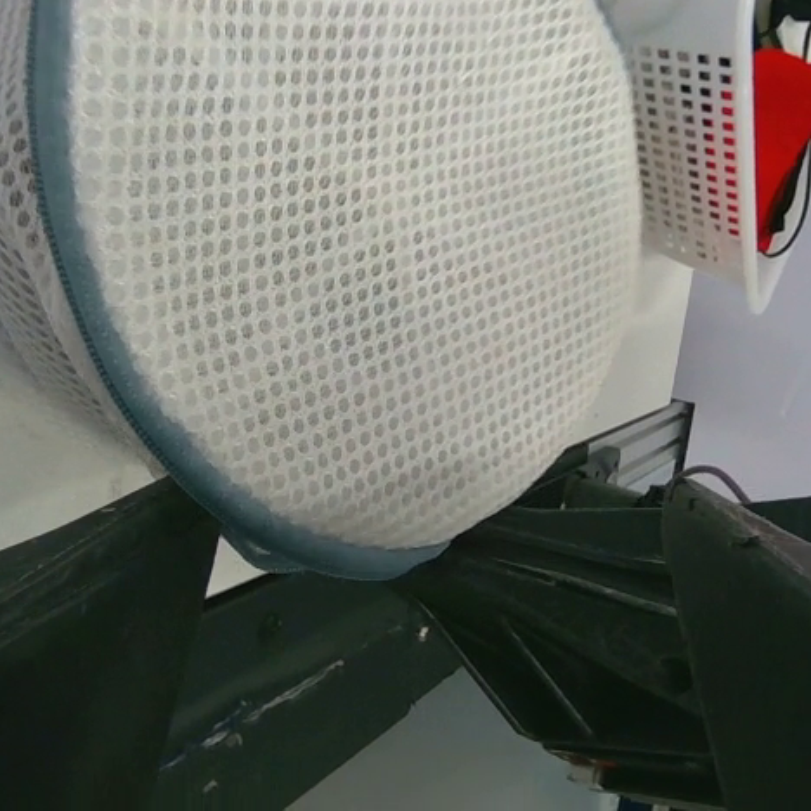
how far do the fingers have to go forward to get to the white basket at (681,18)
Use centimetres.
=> That'd be 37.0 centimetres.
